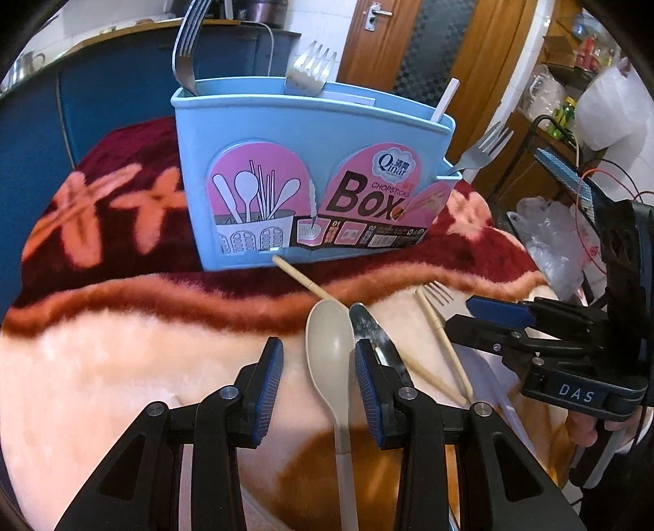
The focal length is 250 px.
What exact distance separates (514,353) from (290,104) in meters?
0.161

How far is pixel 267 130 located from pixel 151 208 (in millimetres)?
141

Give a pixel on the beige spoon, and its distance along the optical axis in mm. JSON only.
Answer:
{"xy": [330, 347], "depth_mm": 124}

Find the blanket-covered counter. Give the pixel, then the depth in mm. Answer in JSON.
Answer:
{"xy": [122, 367], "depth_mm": 98}

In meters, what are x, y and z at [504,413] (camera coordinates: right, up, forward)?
(0.127, -0.093, 0.122)

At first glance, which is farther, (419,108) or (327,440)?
(419,108)

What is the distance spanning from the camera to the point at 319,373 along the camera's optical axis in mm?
116

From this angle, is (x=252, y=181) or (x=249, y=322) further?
(x=249, y=322)

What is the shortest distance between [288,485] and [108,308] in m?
0.141

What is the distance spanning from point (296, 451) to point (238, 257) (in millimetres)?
114

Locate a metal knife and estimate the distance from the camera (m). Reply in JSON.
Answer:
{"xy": [370, 326], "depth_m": 0.135}

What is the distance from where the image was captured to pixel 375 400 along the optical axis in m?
0.077

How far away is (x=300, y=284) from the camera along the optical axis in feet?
0.509

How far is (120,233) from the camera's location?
149 mm

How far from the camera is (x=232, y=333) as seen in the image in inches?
5.00

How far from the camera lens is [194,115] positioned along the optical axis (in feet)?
0.247

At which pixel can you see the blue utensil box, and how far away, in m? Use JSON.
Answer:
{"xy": [310, 175], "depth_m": 0.114}

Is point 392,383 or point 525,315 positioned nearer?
point 392,383

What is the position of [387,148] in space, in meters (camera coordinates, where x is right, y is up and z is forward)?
(0.033, 0.067, 0.113)

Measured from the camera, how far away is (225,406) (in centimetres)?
6.8

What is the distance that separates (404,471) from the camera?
0.157 feet
